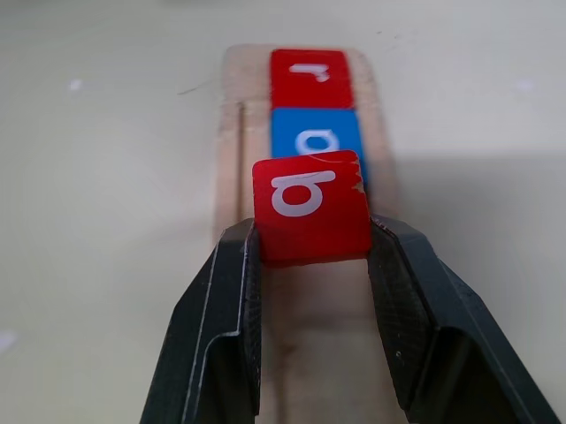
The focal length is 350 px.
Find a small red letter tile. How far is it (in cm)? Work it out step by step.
Location: (309, 196)
Endpoints: (255, 215), (366, 202)
Size in pixels = sqrt((366 - 255)^2 + (215 - 202)^2) = 112 px
Physical size: about 3.1 cm
Distance from the camera = focal length * physical size / size in pixels = 350 * 3.1 / 112 = 9.7 cm
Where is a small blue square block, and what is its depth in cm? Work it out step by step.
Location: (302, 132)
Endpoints: (272, 144), (362, 146)
Size in pixels = sqrt((362 - 272)^2 + (146 - 144)^2) = 90 px
Physical size: about 3.2 cm
Distance from the camera = focal length * physical size / size in pixels = 350 * 3.2 / 90 = 12.4 cm
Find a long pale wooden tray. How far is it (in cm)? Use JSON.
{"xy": [325, 371], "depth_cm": 9.2}
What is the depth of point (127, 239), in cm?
11.1
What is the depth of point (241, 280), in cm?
6.7
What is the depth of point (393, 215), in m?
0.117
